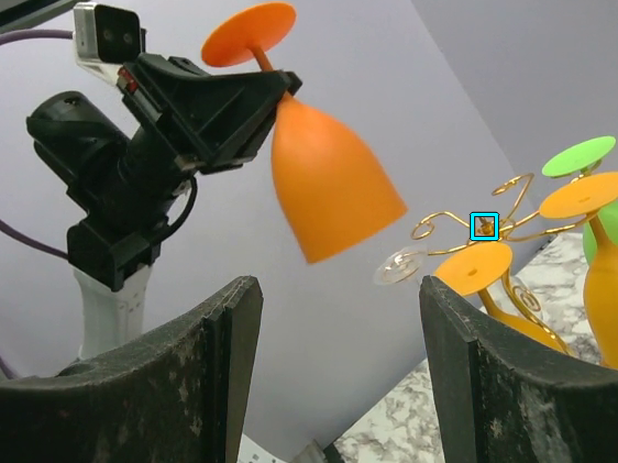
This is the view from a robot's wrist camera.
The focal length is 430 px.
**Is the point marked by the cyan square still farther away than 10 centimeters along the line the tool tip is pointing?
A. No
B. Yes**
B.

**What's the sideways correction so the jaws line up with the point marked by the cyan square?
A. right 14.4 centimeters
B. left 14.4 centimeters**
A.

